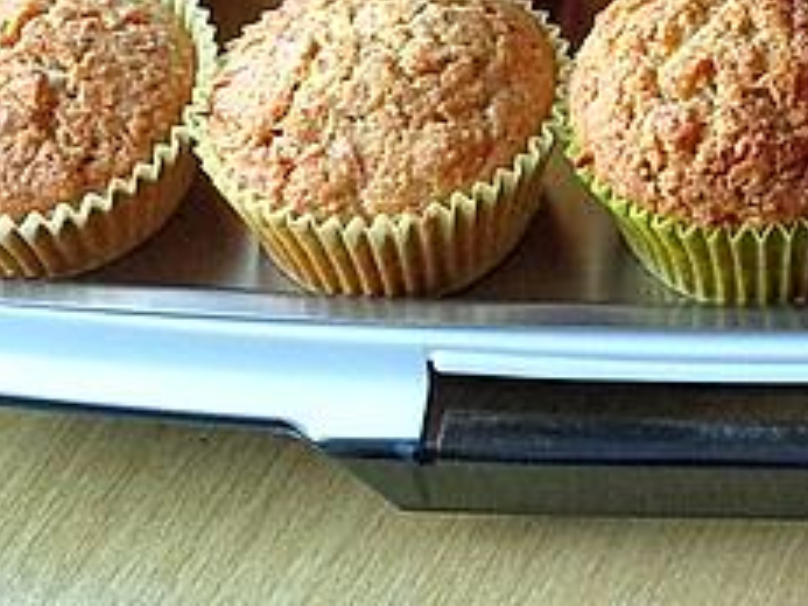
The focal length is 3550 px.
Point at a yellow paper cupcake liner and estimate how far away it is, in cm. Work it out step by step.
Position in the image: (407, 236)
Opposite edges: (271, 257), (540, 183)
Size in the image = √((540 − 271)² + (257 − 183)²) = 279 px
Physical size ≈ 5.3 cm
Depth = focal length × physical size ÷ size in the image = 3550 × 5.3 ÷ 279 = 67.4 cm
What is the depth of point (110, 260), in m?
0.683
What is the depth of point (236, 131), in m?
0.670
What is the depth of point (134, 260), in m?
0.687
